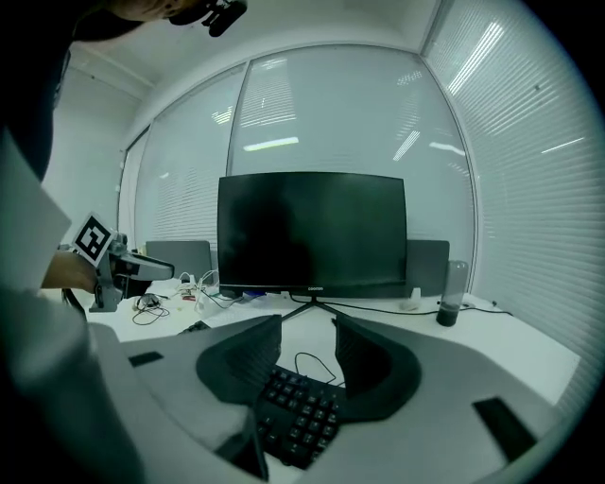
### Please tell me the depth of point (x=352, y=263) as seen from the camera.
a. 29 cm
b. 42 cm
b. 42 cm

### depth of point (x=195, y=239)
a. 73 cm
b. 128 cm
a. 73 cm

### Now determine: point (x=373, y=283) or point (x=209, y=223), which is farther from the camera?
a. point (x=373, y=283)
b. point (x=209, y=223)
b. point (x=209, y=223)

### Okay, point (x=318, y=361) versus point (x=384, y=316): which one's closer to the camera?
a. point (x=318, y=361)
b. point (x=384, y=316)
a. point (x=318, y=361)

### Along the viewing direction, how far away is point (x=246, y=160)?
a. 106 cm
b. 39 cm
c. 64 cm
c. 64 cm

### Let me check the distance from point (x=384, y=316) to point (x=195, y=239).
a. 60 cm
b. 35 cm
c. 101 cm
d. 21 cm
c. 101 cm

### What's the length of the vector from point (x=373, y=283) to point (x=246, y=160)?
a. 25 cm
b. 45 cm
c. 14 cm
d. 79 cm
d. 79 cm

